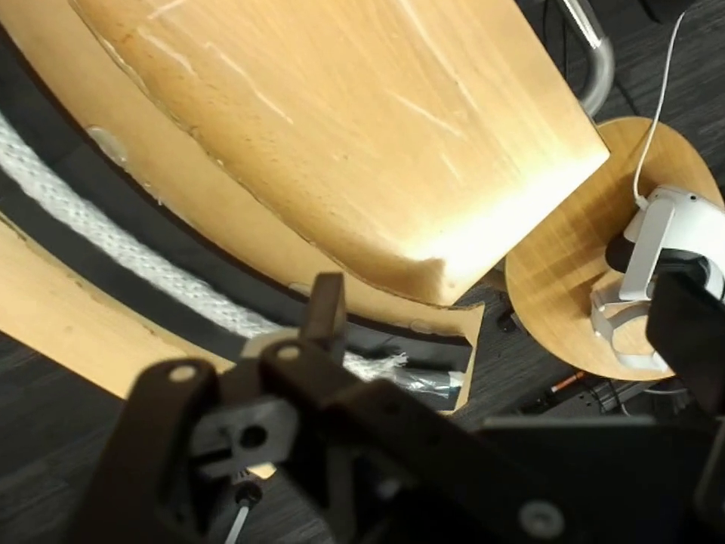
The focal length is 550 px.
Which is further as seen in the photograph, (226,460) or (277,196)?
(277,196)

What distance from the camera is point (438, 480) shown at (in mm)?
75

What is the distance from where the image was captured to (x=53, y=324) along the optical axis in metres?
0.44

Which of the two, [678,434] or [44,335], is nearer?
[678,434]

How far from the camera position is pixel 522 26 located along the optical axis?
0.44 metres

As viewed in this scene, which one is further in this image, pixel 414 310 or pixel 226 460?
pixel 414 310

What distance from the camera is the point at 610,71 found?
0.51m

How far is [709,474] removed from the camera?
0.232 ft

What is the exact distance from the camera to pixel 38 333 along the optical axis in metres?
0.44

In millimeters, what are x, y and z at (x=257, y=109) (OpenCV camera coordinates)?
(-77, -119, 417)

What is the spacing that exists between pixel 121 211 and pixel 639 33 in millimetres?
1270

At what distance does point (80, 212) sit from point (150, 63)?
11.7cm

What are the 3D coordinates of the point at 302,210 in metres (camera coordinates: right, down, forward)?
(-0.047, -0.049, 0.450)

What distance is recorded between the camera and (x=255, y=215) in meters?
0.43

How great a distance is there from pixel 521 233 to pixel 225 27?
11.84 inches

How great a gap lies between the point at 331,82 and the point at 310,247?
12.8 centimetres

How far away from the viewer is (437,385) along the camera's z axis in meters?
0.54
